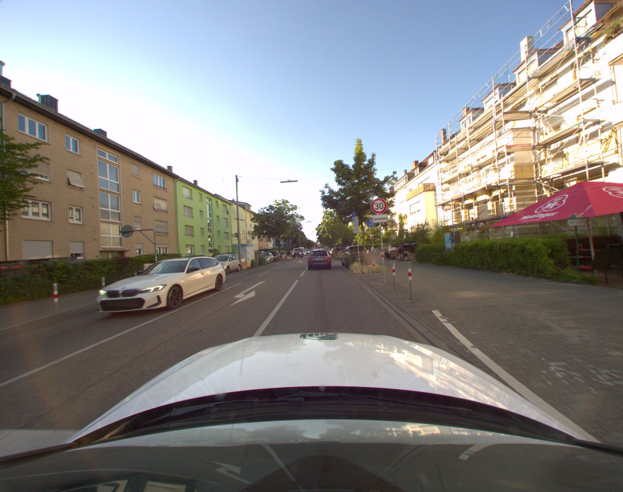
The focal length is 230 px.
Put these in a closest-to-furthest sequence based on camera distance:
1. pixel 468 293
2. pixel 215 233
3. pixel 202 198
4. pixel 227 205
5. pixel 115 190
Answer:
pixel 468 293 → pixel 115 190 → pixel 202 198 → pixel 215 233 → pixel 227 205

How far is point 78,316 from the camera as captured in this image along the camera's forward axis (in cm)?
649

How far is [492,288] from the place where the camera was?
6568mm

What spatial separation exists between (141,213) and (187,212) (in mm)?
8907

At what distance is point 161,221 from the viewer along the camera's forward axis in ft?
92.0

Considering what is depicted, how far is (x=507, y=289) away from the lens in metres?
6.33

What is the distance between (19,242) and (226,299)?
1750cm

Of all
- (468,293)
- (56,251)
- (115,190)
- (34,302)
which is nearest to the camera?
(468,293)

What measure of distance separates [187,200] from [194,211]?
2.35 m

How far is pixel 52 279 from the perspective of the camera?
10.2m

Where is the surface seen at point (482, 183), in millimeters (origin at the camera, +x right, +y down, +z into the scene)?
(11838, -4294, 16533)

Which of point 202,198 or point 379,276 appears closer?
point 379,276

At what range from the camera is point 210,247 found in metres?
40.1

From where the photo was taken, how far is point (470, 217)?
19.9 meters

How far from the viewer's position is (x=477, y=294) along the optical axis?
20.0 ft

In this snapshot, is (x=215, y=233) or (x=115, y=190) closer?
(x=115, y=190)

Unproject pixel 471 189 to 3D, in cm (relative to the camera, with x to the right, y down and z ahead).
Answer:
(1174, -411, 1761)

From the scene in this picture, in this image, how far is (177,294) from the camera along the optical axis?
6768 millimetres

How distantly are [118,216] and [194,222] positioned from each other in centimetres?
1269

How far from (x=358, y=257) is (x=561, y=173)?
12.0 metres

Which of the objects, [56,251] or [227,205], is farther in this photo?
[227,205]

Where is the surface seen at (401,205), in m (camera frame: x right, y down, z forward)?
(14.53, -6.56, 39.42)

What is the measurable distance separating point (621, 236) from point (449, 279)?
933cm
